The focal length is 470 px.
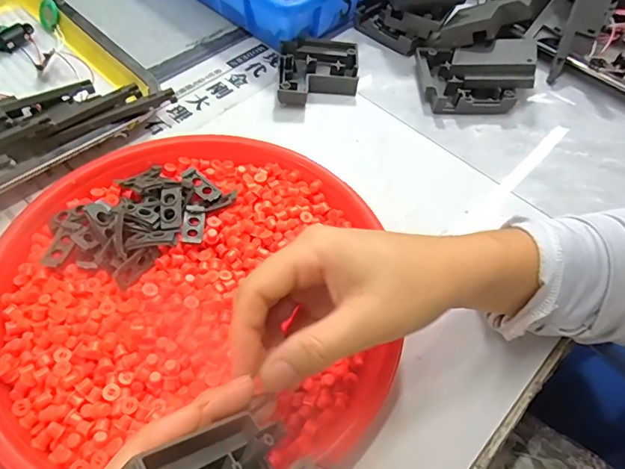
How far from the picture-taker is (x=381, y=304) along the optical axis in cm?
20.2

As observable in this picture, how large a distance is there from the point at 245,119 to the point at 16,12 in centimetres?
28.3

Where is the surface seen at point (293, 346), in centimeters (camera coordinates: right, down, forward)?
(-0.8, 4.9, 20.7)

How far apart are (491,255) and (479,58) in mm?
287

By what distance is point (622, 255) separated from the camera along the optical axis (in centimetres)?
26.3

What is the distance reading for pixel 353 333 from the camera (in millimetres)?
200

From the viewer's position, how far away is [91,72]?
427mm

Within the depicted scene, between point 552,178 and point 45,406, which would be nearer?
point 45,406

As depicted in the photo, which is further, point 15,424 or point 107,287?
point 107,287

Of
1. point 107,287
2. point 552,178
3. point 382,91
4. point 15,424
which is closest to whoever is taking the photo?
point 15,424

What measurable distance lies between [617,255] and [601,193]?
164 mm

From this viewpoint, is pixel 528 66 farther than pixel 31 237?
Yes

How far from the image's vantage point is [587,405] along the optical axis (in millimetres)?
494

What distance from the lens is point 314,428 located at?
0.26 metres

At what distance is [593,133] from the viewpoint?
0.44 metres

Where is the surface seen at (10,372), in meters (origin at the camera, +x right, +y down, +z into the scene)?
(-0.168, 0.077, 0.263)

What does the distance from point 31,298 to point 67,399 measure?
0.07m

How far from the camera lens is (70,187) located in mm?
329

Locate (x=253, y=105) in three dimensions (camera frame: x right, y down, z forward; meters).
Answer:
(-0.055, -0.119, 0.435)

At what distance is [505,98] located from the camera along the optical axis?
43.7 cm

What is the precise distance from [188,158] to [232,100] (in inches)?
3.99

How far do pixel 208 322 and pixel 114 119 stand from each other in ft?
0.66

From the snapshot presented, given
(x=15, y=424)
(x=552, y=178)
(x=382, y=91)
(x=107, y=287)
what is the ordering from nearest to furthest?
1. (x=15, y=424)
2. (x=107, y=287)
3. (x=552, y=178)
4. (x=382, y=91)
